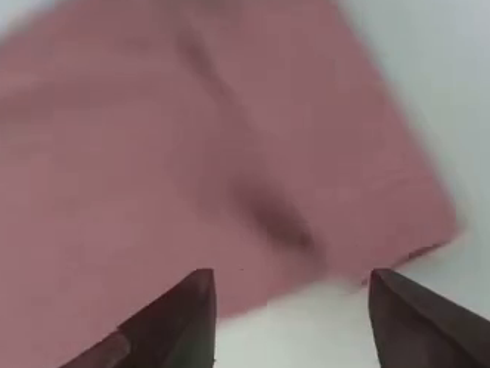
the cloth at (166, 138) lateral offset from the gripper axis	6 centimetres to the left
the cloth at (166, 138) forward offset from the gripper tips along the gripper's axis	17 centimetres
